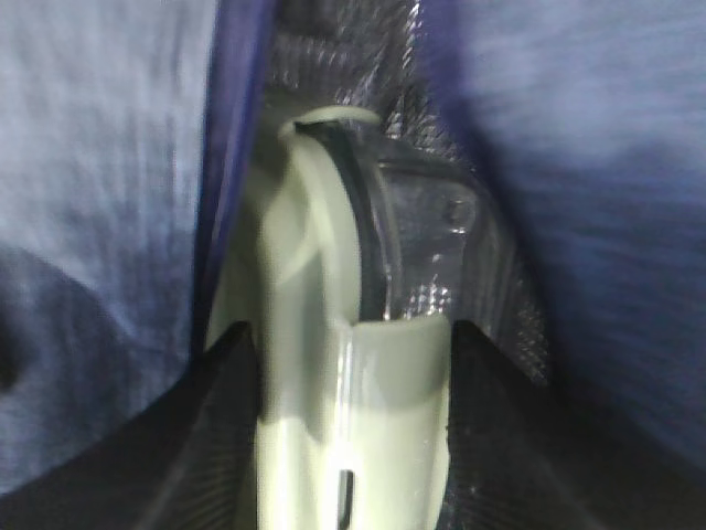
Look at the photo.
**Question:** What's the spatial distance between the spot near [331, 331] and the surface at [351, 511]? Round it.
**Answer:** 4 centimeters.

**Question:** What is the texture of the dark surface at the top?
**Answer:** It looks rough and speckled, with small light flecks.

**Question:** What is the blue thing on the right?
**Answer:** Blue fabric

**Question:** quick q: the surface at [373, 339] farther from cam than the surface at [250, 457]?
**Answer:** No.

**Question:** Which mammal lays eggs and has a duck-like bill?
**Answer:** The platypus

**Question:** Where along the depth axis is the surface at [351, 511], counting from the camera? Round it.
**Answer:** 10 centimeters.

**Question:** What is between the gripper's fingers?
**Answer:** A pale greenish-white plastic object with a clear part is between the fingers.

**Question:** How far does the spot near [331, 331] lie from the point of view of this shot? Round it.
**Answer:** 9 centimeters.

